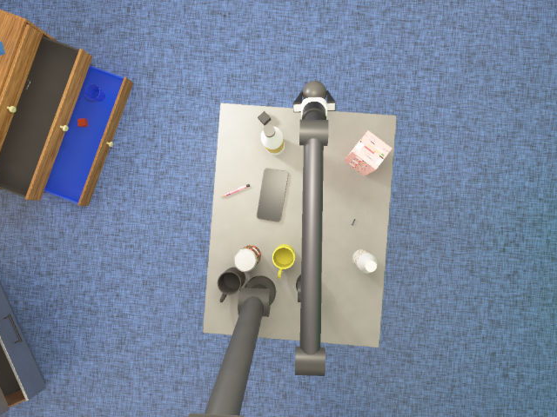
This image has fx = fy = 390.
Q1. Say how far the box at (367, 154) is from the ball at (314, 90). A rough figure will do.
A1. about 0.2 m

Q2. Measure how far the phone at (272, 195) and the mug at (283, 257) are from each other. A rough figure will do.
A2. about 0.2 m

Q3. How far into the scene is the box at (367, 154), counting from the camera? A rough figure will do.
A3. about 1.0 m

